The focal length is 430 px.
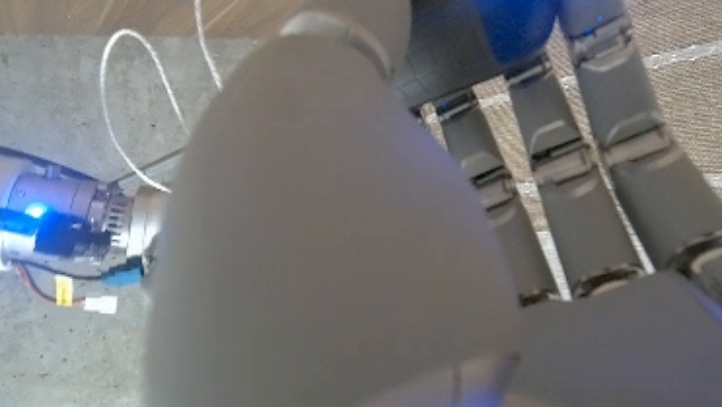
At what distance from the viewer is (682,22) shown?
1.165 feet

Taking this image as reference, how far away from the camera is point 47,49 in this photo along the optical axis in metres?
0.794

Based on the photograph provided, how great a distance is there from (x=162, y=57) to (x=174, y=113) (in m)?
0.105

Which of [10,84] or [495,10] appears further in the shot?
[10,84]

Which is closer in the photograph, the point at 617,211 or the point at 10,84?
the point at 617,211

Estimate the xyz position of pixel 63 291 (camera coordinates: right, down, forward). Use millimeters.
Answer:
(-206, 56, 322)

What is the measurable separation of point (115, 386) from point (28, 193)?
25.47 inches

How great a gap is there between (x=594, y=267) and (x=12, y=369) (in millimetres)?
925

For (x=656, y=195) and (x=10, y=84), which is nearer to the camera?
(x=656, y=195)

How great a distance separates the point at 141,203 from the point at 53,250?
59mm

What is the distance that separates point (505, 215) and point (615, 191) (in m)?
0.030

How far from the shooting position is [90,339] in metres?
0.808

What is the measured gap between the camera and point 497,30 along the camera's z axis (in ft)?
0.364

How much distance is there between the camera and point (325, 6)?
0.084 m

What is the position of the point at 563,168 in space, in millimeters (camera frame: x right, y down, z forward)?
(54, -9, 110)

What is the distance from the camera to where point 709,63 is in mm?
344

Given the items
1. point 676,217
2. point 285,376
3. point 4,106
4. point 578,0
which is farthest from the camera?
point 4,106

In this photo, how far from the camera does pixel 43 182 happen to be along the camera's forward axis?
0.311 meters

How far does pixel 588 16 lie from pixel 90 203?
0.328 metres

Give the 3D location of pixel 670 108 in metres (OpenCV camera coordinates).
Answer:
(0.285, -0.081, 0.371)

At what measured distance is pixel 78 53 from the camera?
81.9 centimetres

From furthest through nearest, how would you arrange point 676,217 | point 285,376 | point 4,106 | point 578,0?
1. point 4,106
2. point 578,0
3. point 676,217
4. point 285,376

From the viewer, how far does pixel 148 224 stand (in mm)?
335
